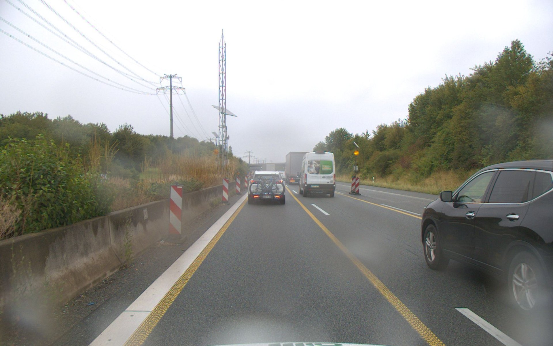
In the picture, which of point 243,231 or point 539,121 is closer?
point 243,231

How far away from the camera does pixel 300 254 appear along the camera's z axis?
28.7ft

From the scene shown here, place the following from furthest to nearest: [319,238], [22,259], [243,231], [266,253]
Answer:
[243,231] > [319,238] > [266,253] > [22,259]

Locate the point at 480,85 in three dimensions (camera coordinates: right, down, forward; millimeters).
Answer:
(19259, -7785, 44796)

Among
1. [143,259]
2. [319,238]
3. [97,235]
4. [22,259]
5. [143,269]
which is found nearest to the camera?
[22,259]

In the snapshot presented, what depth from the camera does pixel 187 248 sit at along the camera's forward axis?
32.0 ft

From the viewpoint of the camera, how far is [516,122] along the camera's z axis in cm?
3474

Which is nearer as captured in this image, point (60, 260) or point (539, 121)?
point (60, 260)

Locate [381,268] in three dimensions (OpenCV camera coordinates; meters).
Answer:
(1.60, 1.51, 7.46)

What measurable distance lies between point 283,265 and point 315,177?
21.3m

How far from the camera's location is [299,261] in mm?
8143

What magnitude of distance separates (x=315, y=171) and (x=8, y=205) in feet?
80.2

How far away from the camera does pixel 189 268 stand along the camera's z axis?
7.37 meters

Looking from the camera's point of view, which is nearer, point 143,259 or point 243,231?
point 143,259

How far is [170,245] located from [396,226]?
269 inches

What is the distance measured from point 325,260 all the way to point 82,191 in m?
4.17

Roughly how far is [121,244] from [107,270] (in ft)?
3.17

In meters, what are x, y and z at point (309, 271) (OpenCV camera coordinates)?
(0.44, 1.51, 7.25)

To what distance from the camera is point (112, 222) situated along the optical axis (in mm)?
7310

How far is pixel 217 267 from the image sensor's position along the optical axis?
7.52 m

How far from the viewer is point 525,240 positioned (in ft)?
16.2

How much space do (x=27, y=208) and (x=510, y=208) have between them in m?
5.75

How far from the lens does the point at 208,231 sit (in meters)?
11.9
